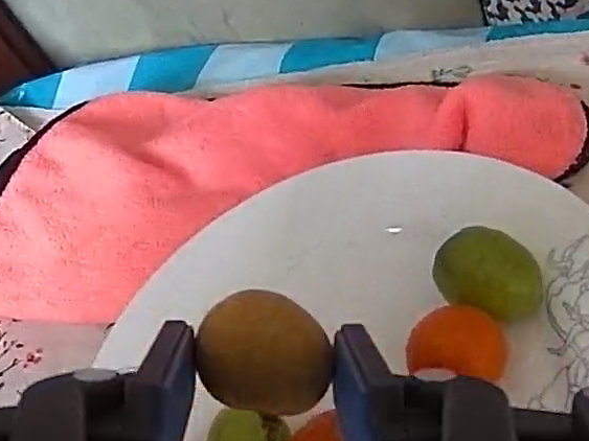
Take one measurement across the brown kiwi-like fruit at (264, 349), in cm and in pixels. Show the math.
Actual span: about 2.3 cm
Edges: (256, 411), (273, 291)
Span in the image = sqrt((273 - 256)^2 + (411 - 291)^2) = 121 px
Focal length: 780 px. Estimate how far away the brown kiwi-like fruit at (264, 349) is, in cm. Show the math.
Depth = focal length * actual span / span in the image = 780 * 2.3 / 121 = 14.8 cm
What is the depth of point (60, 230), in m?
0.347
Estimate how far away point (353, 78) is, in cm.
35.6
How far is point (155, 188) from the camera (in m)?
0.332
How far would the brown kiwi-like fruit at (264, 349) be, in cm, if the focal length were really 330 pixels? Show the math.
Depth = focal length * actual span / span in the image = 330 * 2.3 / 121 = 6.3 cm
